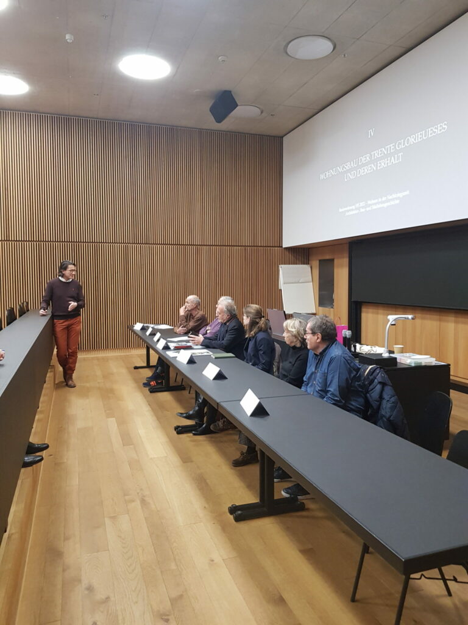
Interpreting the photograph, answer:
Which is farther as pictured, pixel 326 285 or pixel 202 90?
pixel 326 285

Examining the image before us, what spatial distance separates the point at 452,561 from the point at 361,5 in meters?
5.91

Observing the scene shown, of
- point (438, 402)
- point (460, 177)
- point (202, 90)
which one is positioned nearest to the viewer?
point (438, 402)

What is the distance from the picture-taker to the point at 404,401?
13.4ft

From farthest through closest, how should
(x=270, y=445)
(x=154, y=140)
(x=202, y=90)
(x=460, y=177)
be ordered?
(x=154, y=140)
(x=202, y=90)
(x=460, y=177)
(x=270, y=445)

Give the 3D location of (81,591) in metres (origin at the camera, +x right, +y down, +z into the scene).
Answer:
(-0.71, 1.31, 2.22)

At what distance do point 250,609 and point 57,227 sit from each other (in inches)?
315

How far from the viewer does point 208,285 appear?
9805 millimetres

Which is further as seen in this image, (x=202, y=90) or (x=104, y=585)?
(x=202, y=90)

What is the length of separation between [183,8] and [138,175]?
4084 millimetres

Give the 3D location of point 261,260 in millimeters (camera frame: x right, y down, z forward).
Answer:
(583, -1108, 10172)

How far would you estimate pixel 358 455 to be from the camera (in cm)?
201

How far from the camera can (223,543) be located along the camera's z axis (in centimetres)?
264

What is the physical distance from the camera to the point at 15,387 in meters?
2.45

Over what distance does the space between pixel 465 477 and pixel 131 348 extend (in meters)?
7.97

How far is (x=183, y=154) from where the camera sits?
373 inches

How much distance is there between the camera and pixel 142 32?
5.91 metres

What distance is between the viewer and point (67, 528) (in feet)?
9.20

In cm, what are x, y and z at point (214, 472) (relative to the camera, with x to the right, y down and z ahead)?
(-15, 121, 359)

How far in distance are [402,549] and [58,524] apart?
2.24 meters

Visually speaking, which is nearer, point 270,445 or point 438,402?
point 270,445

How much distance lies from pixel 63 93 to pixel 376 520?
8.16 meters

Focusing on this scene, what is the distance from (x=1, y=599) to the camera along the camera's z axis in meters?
2.03
